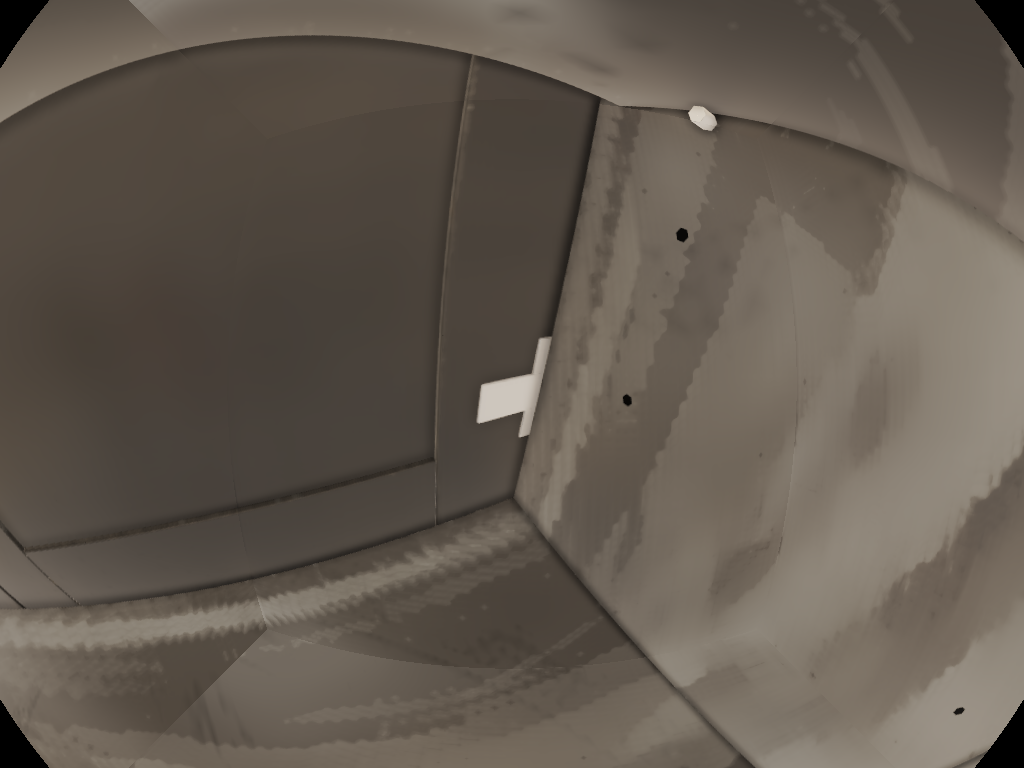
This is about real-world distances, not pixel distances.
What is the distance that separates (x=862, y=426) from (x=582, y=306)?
0.111 m

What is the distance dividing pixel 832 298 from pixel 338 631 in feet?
0.744

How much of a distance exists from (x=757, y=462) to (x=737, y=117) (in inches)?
4.07

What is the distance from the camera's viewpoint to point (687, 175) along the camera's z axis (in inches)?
3.57

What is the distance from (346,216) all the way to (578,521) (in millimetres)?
167

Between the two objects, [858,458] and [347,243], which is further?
[347,243]

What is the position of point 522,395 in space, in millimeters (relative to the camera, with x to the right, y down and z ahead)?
(5, 6, 177)

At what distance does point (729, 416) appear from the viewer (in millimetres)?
98

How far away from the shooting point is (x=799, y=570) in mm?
78

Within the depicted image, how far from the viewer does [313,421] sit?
126 millimetres

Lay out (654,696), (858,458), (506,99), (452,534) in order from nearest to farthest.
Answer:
(858,458)
(506,99)
(654,696)
(452,534)

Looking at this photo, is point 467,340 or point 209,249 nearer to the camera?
point 209,249

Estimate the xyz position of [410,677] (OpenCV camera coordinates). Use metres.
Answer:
(-0.046, 0.133, 0.122)

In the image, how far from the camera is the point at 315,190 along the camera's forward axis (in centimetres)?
8.5

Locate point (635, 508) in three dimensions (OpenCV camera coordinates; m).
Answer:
(0.051, 0.052, 0.138)

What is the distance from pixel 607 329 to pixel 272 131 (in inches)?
5.22

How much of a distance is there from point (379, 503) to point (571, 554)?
0.106 meters

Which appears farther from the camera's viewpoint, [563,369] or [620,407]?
[563,369]

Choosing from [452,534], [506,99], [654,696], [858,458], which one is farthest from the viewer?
[452,534]

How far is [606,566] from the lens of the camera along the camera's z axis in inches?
6.28

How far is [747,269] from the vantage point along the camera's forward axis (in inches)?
3.30

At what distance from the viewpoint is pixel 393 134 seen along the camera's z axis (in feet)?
0.286

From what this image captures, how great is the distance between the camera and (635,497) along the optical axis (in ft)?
0.451
